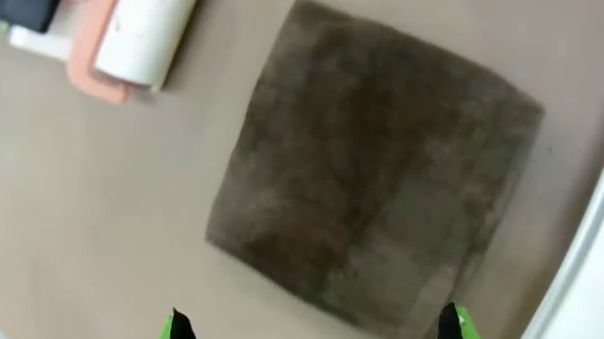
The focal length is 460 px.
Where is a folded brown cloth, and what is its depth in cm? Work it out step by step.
Location: (373, 169)
Edge pixels: (311, 303), (427, 42)
Apparent size = √((427 - 311)² + (303 - 42)²) = 286 px
Physical size ≈ 16.3 cm
Distance = focal length · physical size / apparent size = 460 · 16.3 / 286 = 26.2 cm
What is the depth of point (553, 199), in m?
0.221
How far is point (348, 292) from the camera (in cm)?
25.4
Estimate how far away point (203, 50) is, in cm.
30.5
